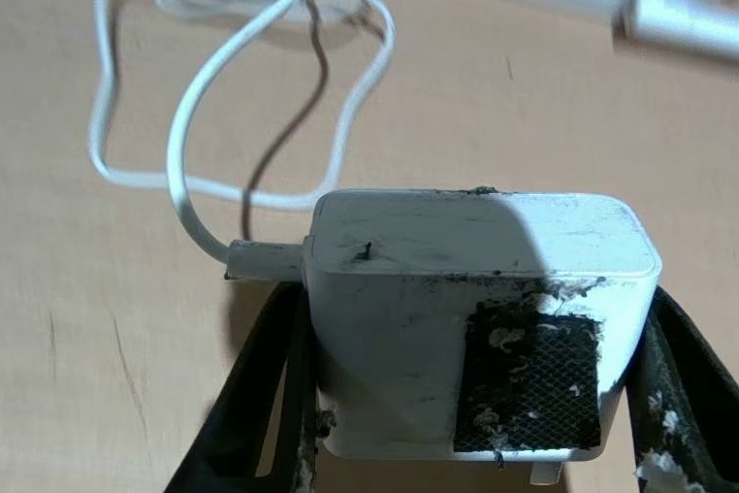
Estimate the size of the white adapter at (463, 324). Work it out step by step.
Physical size ≈ 5.5 cm
Edges: (313, 321), (641, 328)
Apparent size = √((641 − 313)² + (328 − 321)²) = 328 px
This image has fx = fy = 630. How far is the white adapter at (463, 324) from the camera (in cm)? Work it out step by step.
Depth = focal length × physical size ÷ apparent size = 630 × 5.5 ÷ 328 = 10.6 cm
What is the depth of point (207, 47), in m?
0.254
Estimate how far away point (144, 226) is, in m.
0.224
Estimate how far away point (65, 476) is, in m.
0.191
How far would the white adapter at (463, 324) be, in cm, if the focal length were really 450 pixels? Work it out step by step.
Depth = focal length × physical size ÷ apparent size = 450 × 5.5 ÷ 328 = 7.5 cm
